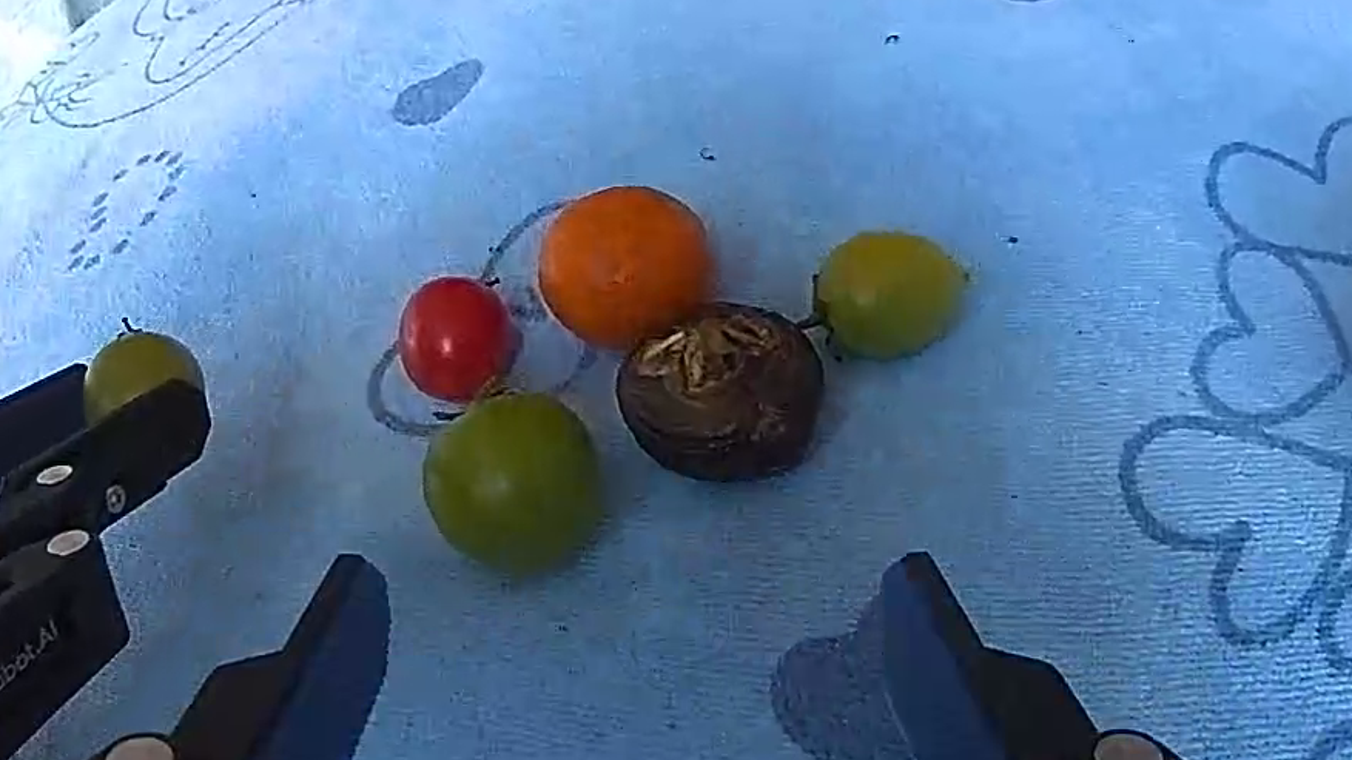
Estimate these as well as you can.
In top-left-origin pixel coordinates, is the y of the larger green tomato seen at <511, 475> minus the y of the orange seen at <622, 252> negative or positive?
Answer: positive
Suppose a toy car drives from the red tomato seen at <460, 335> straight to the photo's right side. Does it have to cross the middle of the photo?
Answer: yes
